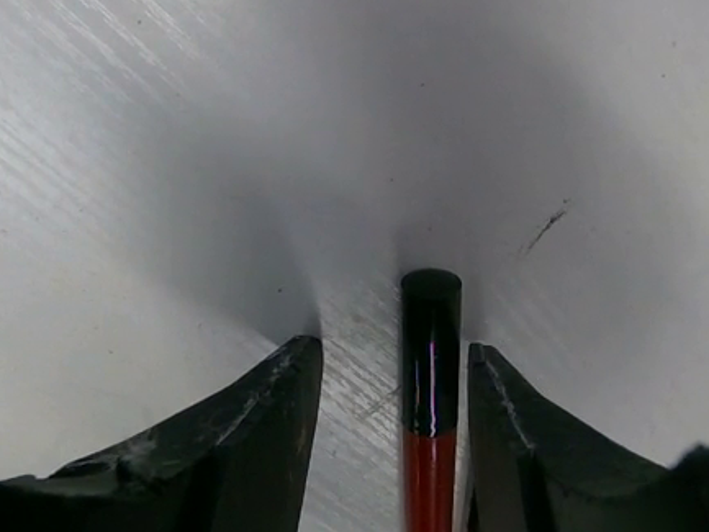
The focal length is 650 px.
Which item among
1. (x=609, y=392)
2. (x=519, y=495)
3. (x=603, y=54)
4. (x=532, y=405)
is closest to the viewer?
(x=519, y=495)

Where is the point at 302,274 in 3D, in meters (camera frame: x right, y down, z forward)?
(-0.011, 0.002, 0.141)

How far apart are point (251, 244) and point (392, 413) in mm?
56

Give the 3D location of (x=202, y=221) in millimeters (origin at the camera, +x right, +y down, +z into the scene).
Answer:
(-31, -9, 135)

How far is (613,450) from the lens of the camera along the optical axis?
7.9 cm

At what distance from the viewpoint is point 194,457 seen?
0.080 m

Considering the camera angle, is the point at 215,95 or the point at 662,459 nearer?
the point at 215,95

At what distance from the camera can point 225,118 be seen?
12.5cm

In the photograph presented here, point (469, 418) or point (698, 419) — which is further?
point (698, 419)

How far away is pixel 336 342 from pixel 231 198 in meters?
0.041

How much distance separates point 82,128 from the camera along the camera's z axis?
0.411 ft

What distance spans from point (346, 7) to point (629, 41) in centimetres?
5.4

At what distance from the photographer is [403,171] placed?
131 mm

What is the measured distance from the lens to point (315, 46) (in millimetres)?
119

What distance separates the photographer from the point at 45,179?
5.11 inches

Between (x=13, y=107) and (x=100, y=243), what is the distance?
29 millimetres

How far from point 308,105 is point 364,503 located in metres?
0.108

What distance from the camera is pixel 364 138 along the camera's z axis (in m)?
0.128

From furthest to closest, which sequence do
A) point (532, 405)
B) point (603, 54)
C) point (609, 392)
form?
point (609, 392) → point (603, 54) → point (532, 405)

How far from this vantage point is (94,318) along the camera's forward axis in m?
0.144

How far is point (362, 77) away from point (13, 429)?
0.379ft

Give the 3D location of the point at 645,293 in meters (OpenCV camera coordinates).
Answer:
(0.069, 0.007, 0.146)

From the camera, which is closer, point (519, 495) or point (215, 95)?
point (519, 495)
